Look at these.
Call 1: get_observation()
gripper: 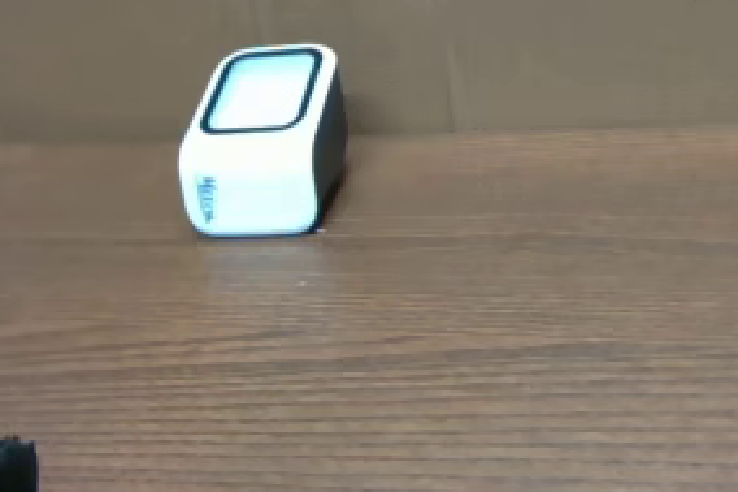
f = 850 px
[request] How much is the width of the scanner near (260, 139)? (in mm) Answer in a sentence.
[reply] That'd be about 109 mm.
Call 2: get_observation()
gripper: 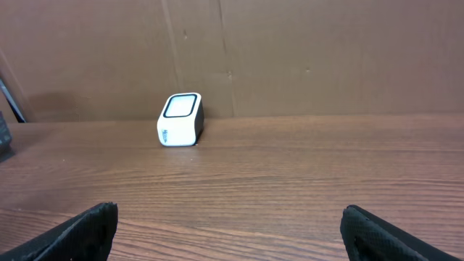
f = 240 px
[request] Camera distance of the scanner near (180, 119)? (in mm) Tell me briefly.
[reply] Around 522 mm.
